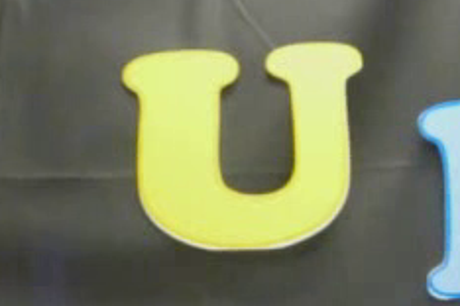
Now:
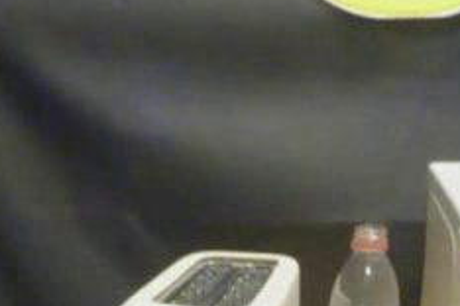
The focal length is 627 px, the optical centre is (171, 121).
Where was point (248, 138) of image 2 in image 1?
out of view
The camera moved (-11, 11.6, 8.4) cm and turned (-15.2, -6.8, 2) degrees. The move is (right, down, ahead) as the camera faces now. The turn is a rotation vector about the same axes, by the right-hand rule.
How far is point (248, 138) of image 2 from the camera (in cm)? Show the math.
Same point in image 1: out of view, so can't triangulate
Depth ~ 84.0 cm
